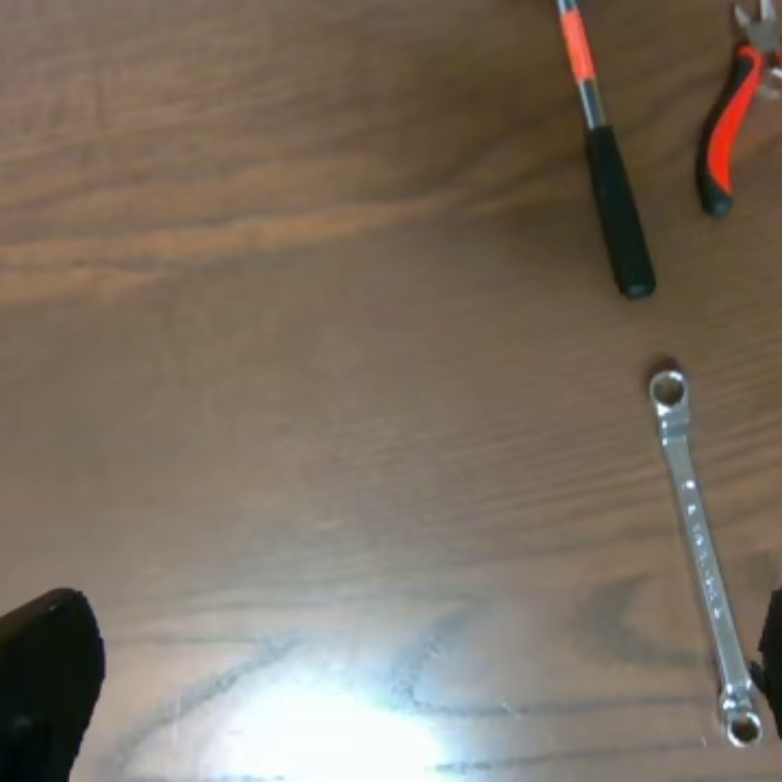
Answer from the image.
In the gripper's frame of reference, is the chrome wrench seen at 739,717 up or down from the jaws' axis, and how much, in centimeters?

down by 18.6

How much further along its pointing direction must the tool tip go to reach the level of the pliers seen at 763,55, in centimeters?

29.3

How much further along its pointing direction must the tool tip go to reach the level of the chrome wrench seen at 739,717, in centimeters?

14.7

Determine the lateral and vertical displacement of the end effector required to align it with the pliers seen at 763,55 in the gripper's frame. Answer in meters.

right by 0.161, up by 0.077

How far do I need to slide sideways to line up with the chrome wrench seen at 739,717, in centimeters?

right by 14.0

